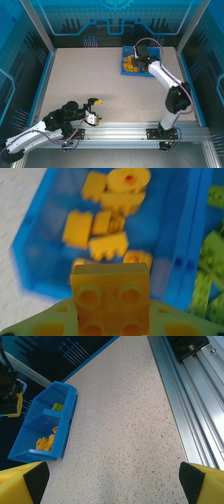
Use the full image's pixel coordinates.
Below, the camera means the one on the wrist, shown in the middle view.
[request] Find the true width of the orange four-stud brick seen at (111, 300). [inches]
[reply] Around 1.2 inches across.
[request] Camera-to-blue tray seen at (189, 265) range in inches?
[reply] 6.9 inches, roughly.
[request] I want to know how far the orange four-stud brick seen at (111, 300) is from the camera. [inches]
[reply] I'd say 3.3 inches.
